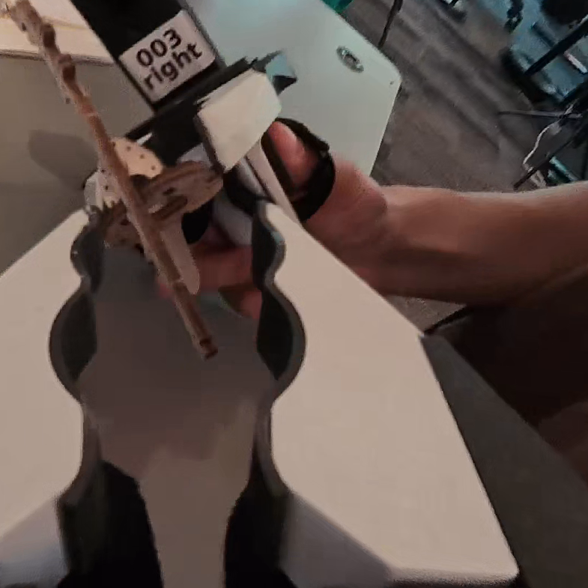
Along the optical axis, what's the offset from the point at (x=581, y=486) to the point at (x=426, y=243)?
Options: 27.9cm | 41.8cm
27.9cm

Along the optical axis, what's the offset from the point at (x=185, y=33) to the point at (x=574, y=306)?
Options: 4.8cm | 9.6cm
9.6cm

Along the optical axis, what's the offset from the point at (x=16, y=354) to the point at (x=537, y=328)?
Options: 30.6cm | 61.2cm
30.6cm

